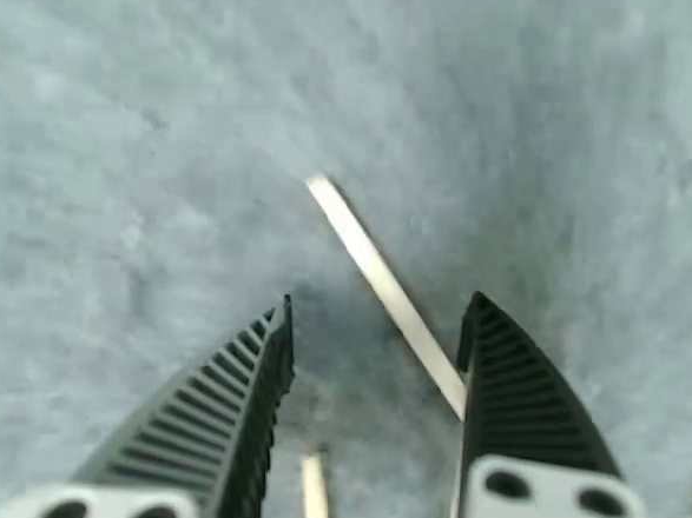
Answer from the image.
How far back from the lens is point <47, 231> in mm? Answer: Roughly 116 mm
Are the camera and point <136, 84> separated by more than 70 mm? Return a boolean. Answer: True
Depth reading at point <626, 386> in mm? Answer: Roughly 147 mm
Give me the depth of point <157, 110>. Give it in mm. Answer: Roughly 113 mm
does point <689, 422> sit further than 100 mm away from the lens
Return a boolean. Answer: True
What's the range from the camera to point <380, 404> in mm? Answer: Roughly 138 mm
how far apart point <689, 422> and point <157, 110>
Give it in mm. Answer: Roughly 165 mm
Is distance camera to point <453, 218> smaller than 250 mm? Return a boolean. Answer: True
